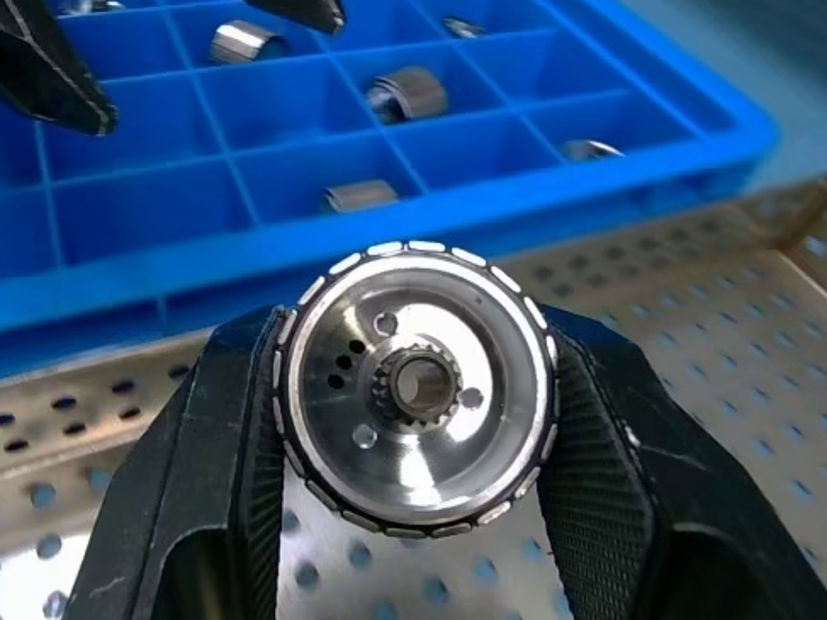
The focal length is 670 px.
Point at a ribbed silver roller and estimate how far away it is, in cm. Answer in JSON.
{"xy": [418, 355], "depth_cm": 8.3}
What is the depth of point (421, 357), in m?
0.084
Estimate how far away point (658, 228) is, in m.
0.211
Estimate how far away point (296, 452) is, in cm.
8.2
